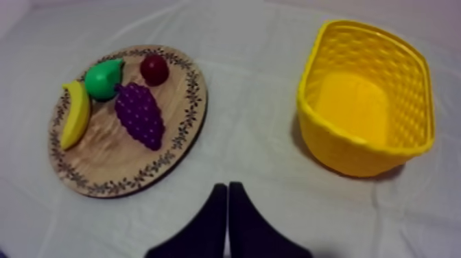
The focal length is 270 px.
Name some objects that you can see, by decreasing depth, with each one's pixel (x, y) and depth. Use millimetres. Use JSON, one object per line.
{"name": "white tablecloth", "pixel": [252, 55], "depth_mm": 480}
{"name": "red toy fruit", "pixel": [154, 69], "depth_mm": 424}
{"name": "yellow plastic basket", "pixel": [364, 96], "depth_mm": 422}
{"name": "green toy pear", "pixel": [101, 79], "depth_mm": 412}
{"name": "yellow toy banana", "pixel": [77, 122], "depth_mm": 388}
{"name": "round wooden plate", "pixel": [107, 162], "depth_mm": 376}
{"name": "purple toy grapes", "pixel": [136, 108], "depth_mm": 370}

